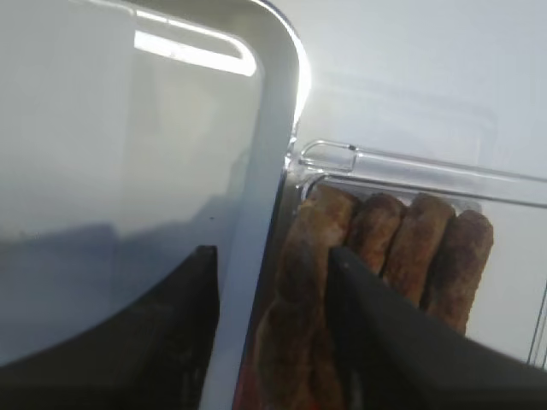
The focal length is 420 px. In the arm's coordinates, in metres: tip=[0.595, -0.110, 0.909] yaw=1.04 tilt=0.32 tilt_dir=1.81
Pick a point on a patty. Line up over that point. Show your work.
Patty: pixel (301, 282)
Spot straight below the gripper: (269, 270)
Error right in the image ~ 0.009 m
Error up in the image ~ -0.003 m
Image right, in the arm's axes = (cos(yaw), sin(yaw)) = (cos(1.04), sin(1.04)) = (0.506, 0.862)
Image up, in the arm's axes = (-sin(yaw), cos(yaw)) = (-0.862, 0.506)
Move = error right * image right + error up * image up = 0.009 * (0.506, 0.862) + (-0.003) * (-0.862, 0.506) = (0.007, 0.006) m
Target = tip + move = (0.595, -0.110) + (0.007, 0.006) = (0.602, -0.104) m
Distance to move = sqrt(0.007**2 + 0.006**2) = 0.009 m
Already lined up (within 0.02 m)? 0.009 < 0.02, so yes
